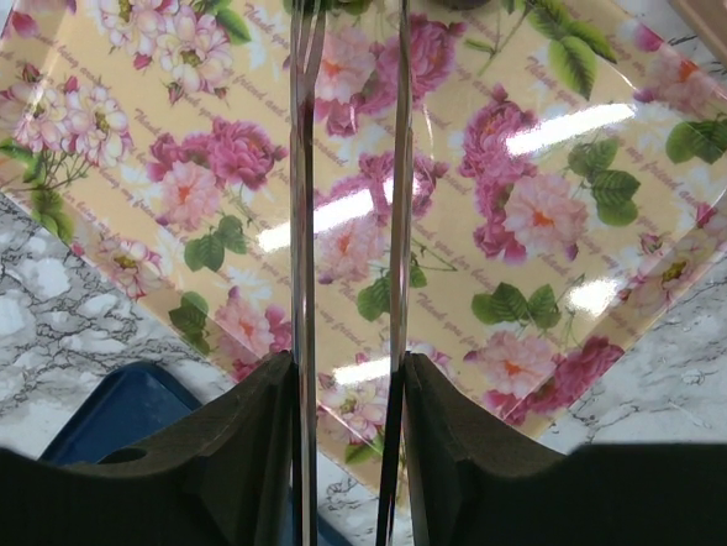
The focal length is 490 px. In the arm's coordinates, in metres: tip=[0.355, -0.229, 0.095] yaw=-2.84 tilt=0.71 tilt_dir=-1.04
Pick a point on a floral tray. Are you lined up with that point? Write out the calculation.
Floral tray: pixel (588, 172)
Where the gripper would land if lowered vertically: (388, 314)
Gap right in the image ≈ 0.081 m
Gap up in the image ≈ 0.061 m
Image right, in the arm's axes = (cos(yaw), sin(yaw)) = (cos(-2.84), sin(-2.84)) = (-0.955, -0.297)
Image up, in the arm's axes = (-sin(yaw), cos(yaw)) = (0.297, -0.955)
Move = gap right * image right + gap up * image up = 0.081 * (-0.955, -0.297) + 0.061 * (0.297, -0.955) = (-0.059, -0.082) m
New position = tip + move = (0.355, -0.229) + (-0.059, -0.082) = (0.296, -0.311) m
Distance to move = sqrt((-0.059)^2 + (-0.082)^2) = 0.101 m
Lined up (within 0.02 m)? 0.101 >= 0.02, so no
